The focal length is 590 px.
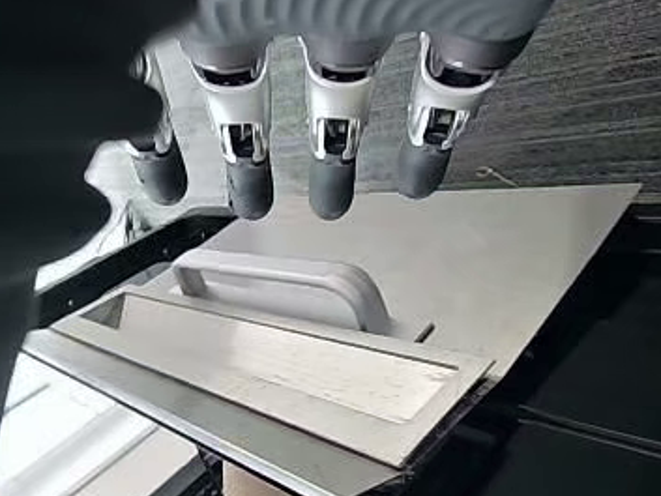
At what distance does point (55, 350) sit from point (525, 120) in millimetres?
618

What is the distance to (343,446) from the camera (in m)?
0.211

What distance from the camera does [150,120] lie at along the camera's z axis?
0.208 feet

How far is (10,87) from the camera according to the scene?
0.160 feet

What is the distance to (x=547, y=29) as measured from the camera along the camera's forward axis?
2.284ft

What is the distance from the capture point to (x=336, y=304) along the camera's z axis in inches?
11.12

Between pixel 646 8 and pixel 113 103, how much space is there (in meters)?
0.695

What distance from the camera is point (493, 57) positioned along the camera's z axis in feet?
0.361

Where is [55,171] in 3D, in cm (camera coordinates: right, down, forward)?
(-2.6, -0.7, 5.5)

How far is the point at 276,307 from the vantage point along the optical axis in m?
0.311

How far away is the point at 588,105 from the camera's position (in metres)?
0.706

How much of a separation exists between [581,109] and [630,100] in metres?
0.051

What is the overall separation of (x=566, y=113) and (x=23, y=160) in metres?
0.750

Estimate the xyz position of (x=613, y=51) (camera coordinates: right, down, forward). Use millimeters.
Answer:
(295, -204, 665)

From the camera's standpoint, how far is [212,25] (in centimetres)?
8.5

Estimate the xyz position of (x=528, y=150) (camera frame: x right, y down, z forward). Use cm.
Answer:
(24.7, -12.0, 77.6)

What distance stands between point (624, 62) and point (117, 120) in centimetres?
71.0

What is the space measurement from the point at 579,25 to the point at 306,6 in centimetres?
67.7
